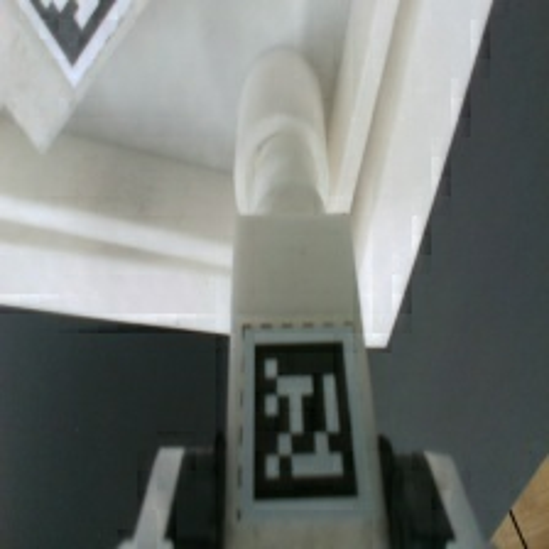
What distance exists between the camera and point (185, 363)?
22.4 centimetres

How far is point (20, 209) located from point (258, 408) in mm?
119

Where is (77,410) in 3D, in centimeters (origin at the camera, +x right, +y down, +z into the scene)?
(-12.5, 4.9, 24.1)

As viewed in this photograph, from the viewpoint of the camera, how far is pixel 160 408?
242mm

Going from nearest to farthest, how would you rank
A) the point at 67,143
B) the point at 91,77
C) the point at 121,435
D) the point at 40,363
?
the point at 91,77 → the point at 67,143 → the point at 40,363 → the point at 121,435

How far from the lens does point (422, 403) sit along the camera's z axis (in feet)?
0.798

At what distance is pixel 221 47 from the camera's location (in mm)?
147

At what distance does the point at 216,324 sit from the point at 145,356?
7.3cm

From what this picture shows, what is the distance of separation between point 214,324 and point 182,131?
0.048 m

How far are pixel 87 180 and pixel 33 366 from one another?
0.108 meters

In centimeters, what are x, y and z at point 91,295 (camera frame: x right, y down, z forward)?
(-7.7, 0.6, 16.0)

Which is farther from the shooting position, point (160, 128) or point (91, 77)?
point (160, 128)

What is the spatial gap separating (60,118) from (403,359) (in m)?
0.183

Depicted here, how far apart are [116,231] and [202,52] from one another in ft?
0.166

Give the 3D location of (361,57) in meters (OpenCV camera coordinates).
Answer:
(0.026, -0.038, 0.122)

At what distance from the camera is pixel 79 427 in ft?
0.817

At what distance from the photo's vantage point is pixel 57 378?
228 mm

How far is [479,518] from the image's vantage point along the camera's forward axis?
0.308 metres

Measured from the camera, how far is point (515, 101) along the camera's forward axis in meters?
0.159

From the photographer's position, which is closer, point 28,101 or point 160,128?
point 28,101

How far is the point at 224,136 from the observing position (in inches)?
6.35

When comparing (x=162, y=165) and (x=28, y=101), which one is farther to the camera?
(x=162, y=165)

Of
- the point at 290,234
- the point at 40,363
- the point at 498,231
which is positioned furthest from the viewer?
the point at 40,363
